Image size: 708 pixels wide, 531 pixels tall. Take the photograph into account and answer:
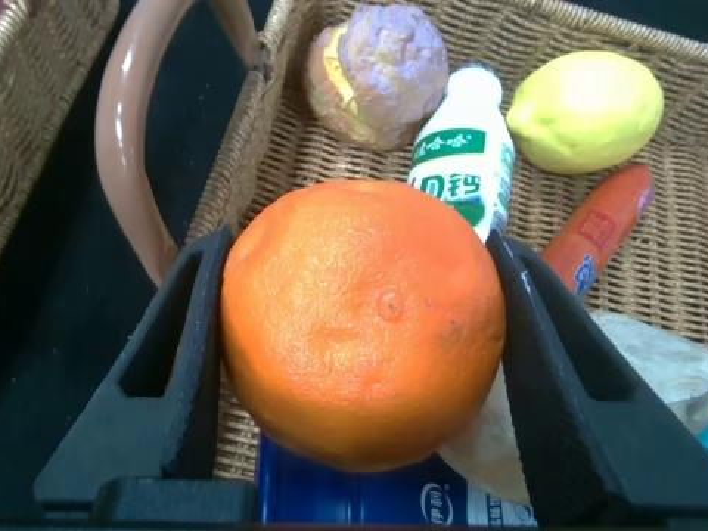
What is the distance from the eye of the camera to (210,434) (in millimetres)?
96

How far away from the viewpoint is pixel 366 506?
158 millimetres

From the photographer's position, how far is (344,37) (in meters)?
0.245

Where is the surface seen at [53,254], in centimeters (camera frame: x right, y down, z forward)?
(-14.7, -0.5, 22.4)

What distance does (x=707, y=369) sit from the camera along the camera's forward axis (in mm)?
176

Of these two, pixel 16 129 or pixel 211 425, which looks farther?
pixel 16 129

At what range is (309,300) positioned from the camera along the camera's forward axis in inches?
3.82

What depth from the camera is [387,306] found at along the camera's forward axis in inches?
3.80

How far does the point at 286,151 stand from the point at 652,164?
0.239 metres

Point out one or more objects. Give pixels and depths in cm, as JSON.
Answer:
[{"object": "carrot", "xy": [598, 229], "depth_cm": 26.4}, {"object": "bun", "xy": [379, 67], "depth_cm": 24.0}, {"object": "milk bottle", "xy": [460, 148], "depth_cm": 23.5}, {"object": "lemon", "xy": [586, 108], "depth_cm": 25.3}]

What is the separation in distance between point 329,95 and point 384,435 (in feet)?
0.667

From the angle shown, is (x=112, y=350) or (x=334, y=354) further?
(x=112, y=350)

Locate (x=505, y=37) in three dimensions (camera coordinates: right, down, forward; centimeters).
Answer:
(8.8, -13.3, 28.6)

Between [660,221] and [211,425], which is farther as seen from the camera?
[660,221]

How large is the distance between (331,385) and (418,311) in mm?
23

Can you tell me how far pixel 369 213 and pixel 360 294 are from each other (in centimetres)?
1.9

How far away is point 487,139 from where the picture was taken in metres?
0.238

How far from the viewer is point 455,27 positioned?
283 mm
